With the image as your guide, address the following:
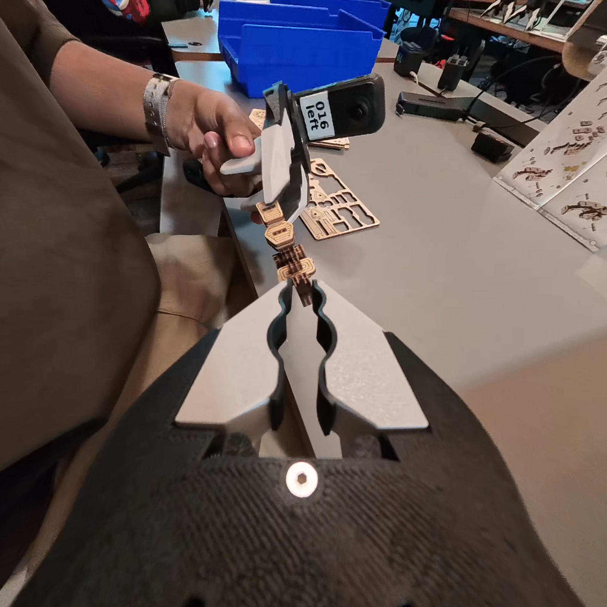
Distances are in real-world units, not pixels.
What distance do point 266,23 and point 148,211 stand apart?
1072 mm

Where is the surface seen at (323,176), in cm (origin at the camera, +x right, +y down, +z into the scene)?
(2.9, -18.5, 37.1)

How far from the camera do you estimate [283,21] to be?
582 mm

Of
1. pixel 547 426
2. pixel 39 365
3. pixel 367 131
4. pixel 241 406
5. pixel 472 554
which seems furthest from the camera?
pixel 367 131

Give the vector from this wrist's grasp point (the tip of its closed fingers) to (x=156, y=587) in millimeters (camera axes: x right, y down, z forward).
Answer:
(-22, 57, -115)

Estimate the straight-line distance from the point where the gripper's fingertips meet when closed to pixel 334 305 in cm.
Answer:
4.8

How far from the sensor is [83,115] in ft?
0.906

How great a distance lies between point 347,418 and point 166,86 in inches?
13.33

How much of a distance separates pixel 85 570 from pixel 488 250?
0.392m

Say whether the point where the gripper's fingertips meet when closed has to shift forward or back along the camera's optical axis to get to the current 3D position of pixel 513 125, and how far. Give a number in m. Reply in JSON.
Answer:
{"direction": "forward", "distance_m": 0.391}

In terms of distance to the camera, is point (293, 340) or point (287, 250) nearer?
point (287, 250)

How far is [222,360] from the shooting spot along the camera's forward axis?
81 mm

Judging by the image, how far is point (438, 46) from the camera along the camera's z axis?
1.883 meters

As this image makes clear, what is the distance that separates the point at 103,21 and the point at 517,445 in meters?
1.251

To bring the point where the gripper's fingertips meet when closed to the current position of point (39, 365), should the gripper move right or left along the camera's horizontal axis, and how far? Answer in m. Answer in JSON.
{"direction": "left", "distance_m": 0.168}

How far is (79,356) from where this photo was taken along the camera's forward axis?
0.607ft

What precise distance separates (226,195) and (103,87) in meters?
0.166

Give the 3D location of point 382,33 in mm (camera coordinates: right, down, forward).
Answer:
(154, -527, 498)

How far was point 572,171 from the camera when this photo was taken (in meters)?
0.344

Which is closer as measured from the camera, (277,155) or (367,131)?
(277,155)

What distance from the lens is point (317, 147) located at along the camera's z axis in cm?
42.2

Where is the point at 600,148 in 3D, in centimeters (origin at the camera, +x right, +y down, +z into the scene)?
(37.8, -19.8, 32.4)

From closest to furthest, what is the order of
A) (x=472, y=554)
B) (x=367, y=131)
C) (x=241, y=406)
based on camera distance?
(x=472, y=554) → (x=241, y=406) → (x=367, y=131)

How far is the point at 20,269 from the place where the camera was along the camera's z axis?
0.166 m

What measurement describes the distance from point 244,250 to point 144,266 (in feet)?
0.363

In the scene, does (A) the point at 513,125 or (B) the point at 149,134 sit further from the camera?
(A) the point at 513,125

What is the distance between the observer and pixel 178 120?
10.05 inches
